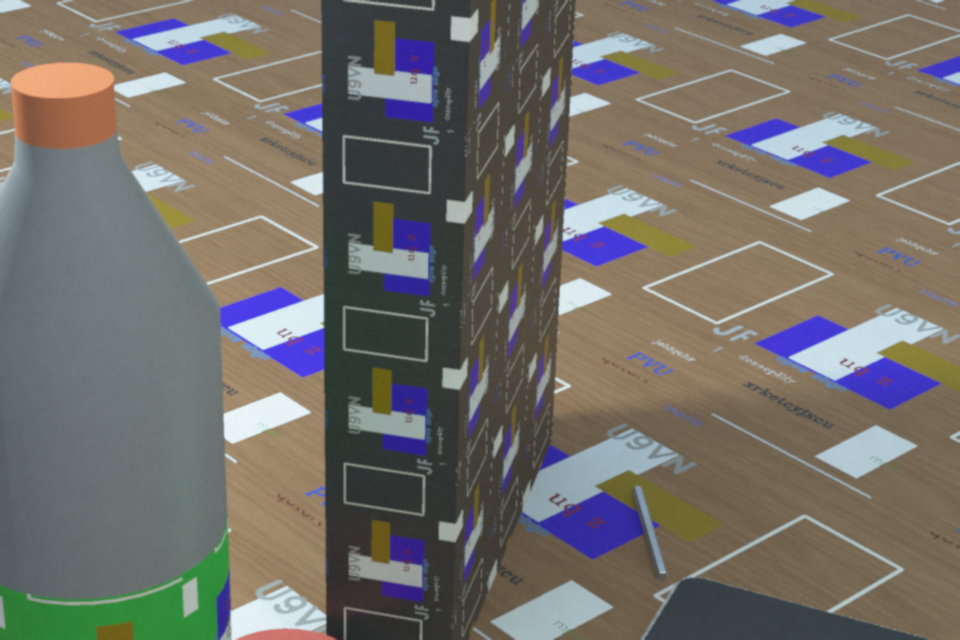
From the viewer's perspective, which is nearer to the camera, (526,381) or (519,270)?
(519,270)

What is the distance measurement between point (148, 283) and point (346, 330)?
18.2 centimetres

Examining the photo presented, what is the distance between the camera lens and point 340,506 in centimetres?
80.0

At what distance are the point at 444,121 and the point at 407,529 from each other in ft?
0.59

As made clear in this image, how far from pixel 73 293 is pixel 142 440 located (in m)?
0.05

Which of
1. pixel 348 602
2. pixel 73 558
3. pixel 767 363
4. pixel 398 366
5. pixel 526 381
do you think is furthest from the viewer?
pixel 767 363

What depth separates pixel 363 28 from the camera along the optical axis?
27.70 inches

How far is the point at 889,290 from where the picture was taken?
3.860 ft

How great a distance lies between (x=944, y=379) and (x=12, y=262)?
0.64 m

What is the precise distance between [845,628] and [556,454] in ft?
0.65

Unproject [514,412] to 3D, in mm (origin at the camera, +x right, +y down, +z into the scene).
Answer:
(16, 42, 888)

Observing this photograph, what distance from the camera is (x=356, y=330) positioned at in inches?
29.95

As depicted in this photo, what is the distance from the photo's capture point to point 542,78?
843 mm

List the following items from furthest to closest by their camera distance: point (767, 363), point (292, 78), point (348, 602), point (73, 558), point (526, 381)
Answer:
point (292, 78) → point (767, 363) → point (526, 381) → point (348, 602) → point (73, 558)

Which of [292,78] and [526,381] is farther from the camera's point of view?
[292,78]

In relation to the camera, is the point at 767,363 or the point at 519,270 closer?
the point at 519,270

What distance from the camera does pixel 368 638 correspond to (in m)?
0.83

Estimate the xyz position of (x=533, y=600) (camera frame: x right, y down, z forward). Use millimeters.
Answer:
(24, 127, 882)

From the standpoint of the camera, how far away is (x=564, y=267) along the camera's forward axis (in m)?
1.19

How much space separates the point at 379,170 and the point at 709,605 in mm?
270

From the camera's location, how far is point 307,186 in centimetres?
129.0

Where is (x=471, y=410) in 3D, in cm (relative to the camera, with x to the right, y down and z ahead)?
(-0.3, 3.7, 79.0)

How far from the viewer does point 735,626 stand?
85.5 cm
